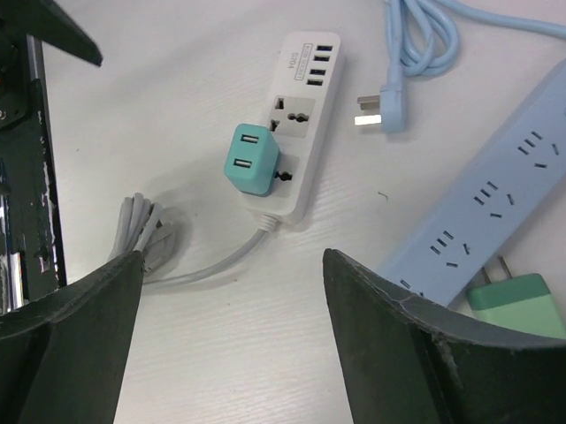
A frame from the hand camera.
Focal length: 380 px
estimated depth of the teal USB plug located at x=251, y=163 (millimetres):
257
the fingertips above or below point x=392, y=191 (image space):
below
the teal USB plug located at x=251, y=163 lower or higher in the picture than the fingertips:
higher
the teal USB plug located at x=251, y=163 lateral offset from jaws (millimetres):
13 right
